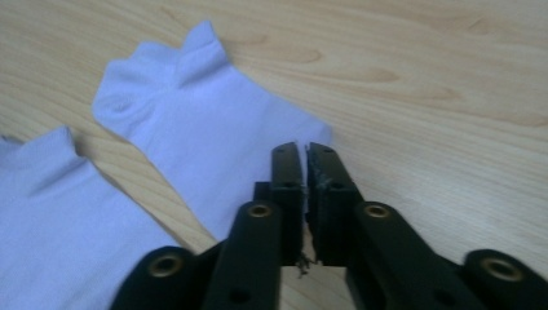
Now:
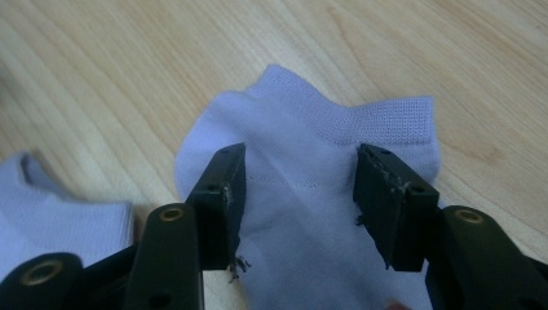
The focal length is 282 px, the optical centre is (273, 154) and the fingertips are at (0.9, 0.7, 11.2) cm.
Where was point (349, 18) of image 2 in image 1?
[175, 9]
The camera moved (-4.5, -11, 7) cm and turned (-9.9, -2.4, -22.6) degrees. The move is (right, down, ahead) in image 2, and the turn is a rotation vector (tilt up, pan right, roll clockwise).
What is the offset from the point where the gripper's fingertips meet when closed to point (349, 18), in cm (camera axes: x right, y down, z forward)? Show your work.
Same point in image 1: (175, 9)
Lens distortion: small
With the camera's turn undone = (175, 9) rotated by (9.9, 2.4, 22.6) degrees = (257, -85)
Shift in y = -85 - 18 = -103 px
Pixels from centre = -85 - 154 = -239 px
Depth = (focal length · move down - pixels from centre · move ahead) / shift = (282 · (-11) - (-239) · 7) / (-103) = (-3102 - (-1673)) / (-103) = -1429 / (-103) = 13.9 cm
Right of the camera = (x - centre x) · depth / focal length = (349 - 273) · 13.9 / 282 = 3.7 cm
Down from the camera = (y - centre y) · depth / focal length = (18 - 154) · 13.9 / 282 = -6.7 cm
Offset = (right, down, depth) - fingertips = (3.7, -6.7, 13.9) - (0.9, 0.7, 11.2) = (2.8, -7.4, 2.7) cm
Between the fingers? no
